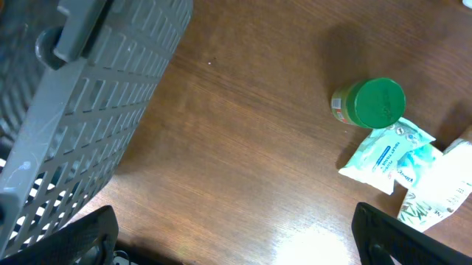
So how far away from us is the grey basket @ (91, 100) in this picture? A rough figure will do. approx. 17 cm
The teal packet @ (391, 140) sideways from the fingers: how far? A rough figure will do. 23 cm to the right
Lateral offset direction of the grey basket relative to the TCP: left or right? left
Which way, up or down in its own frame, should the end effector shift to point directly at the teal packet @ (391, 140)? down
